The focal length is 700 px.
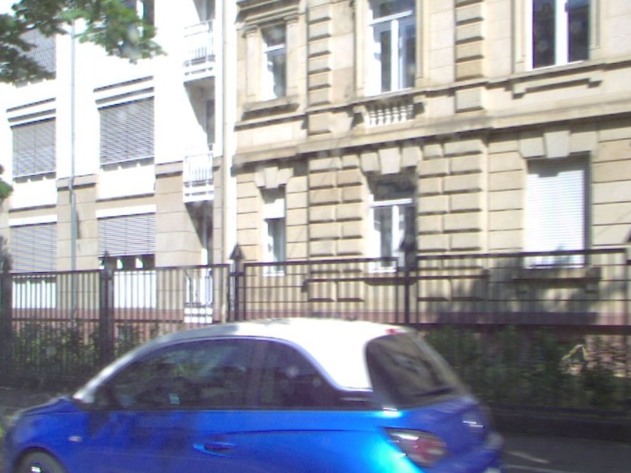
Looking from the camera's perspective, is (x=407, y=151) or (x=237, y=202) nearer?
(x=407, y=151)

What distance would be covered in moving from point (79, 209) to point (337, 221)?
833 cm

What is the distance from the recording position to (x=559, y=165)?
13905 millimetres

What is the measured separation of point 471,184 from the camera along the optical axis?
14.2m

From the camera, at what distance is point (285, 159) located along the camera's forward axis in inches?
653

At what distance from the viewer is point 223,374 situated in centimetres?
569

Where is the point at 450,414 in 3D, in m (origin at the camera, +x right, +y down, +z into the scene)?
(0.75, 0.96, 3.93)

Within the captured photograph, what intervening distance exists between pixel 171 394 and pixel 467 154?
10.8 m

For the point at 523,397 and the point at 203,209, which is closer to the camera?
the point at 523,397

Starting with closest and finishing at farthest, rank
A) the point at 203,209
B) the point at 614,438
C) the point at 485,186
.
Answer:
the point at 614,438, the point at 485,186, the point at 203,209

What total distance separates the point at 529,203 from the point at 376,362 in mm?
10904

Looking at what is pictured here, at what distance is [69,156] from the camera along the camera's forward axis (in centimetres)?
2007

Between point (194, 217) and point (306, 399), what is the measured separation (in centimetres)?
1473

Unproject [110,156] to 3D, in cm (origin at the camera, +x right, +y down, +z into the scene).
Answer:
(-569, -214, 1949)

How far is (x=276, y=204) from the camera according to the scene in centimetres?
1691

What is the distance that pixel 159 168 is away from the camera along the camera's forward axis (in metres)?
18.3

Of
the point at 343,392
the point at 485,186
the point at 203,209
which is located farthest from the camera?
the point at 203,209

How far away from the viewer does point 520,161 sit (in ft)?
46.0

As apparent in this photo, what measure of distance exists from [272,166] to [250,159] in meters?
0.56

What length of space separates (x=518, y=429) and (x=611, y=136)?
7354 mm

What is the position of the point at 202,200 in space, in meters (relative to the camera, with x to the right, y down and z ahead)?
(-2.85, -0.86, 17.75)

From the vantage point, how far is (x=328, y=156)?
52.2 ft

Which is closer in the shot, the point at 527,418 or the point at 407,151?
the point at 527,418
